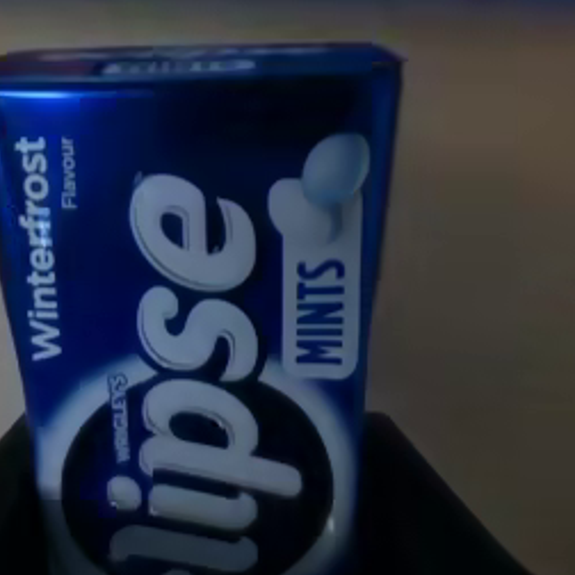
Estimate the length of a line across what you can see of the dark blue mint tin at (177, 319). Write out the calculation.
True size ~ 3.1 cm
Endpoints: (11, 322), (370, 316)
Size in the image = sqrt((370 - 11)**2 + (322 - 316)**2) = 359 px
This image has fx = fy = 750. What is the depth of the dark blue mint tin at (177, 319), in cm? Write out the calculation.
Depth = focal length * true size / size in the image = 750 * 3.1 / 359 = 6.5 cm
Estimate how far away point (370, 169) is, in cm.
6.2
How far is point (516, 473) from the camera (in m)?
0.251
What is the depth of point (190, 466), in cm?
6.7
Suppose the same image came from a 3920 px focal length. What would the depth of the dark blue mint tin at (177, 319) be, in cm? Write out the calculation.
Depth = focal length * true size / size in the image = 3920 * 3.1 / 359 = 33.8 cm
